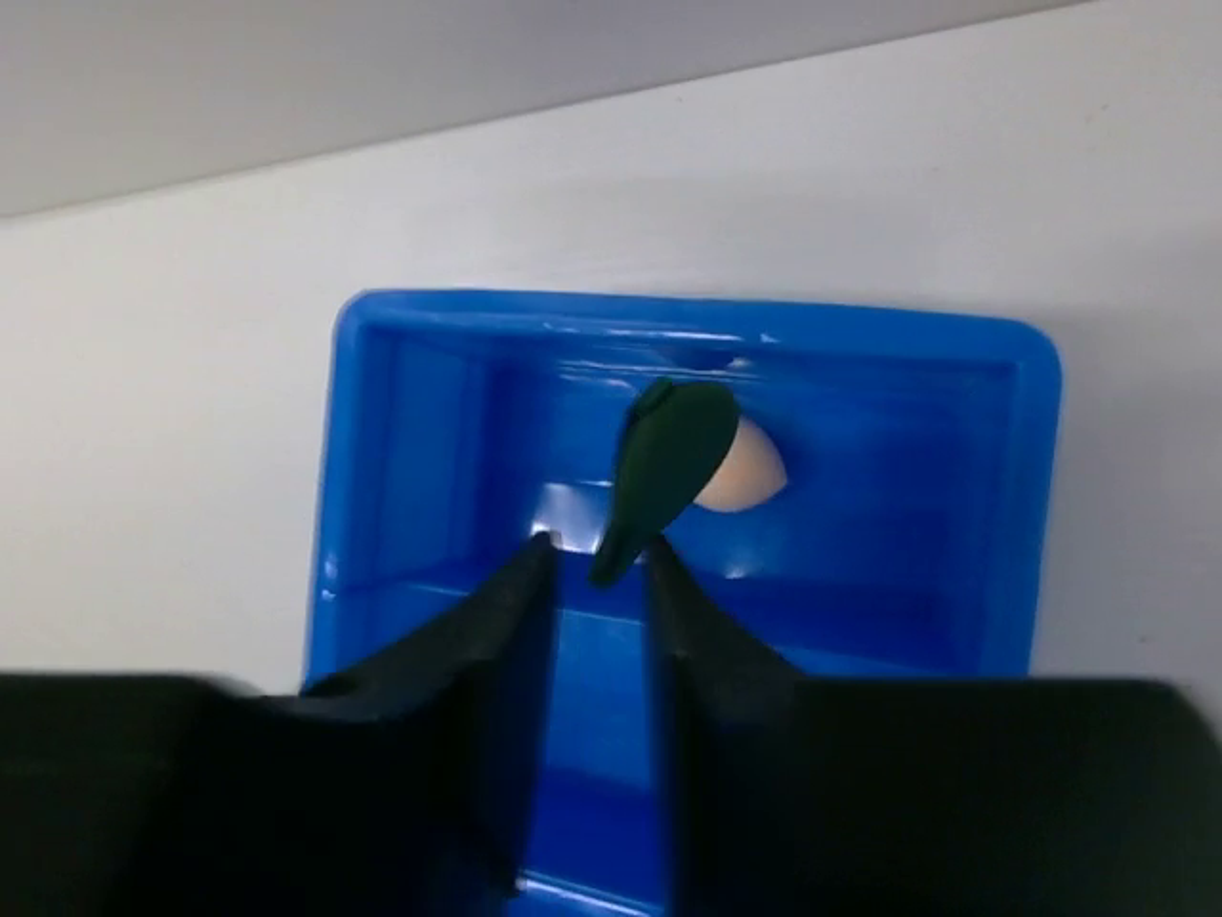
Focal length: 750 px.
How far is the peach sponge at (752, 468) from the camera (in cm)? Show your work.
Physical size ≈ 3.0 cm
Endpoints: (728, 513), (770, 438)
Size in the image = √((770 − 728)² + (513 − 438)²) = 86 px
Distance from the camera = focal length × physical size ÷ size in the image = 750 × 3.0 ÷ 86 = 26.2 cm
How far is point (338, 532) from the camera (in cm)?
22.7
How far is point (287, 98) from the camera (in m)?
0.28
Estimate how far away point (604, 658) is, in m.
0.29
